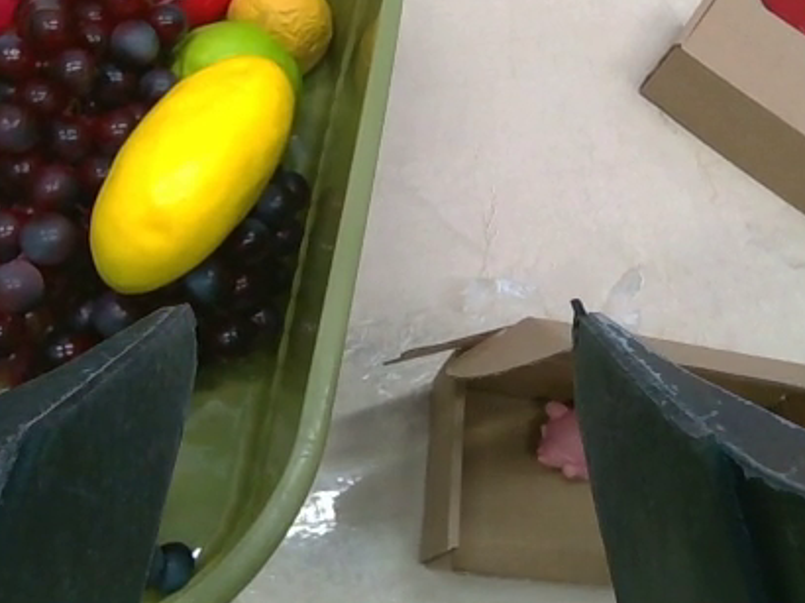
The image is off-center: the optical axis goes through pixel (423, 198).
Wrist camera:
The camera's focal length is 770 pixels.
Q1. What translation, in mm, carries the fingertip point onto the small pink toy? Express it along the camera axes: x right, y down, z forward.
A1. [75, 98, 225]

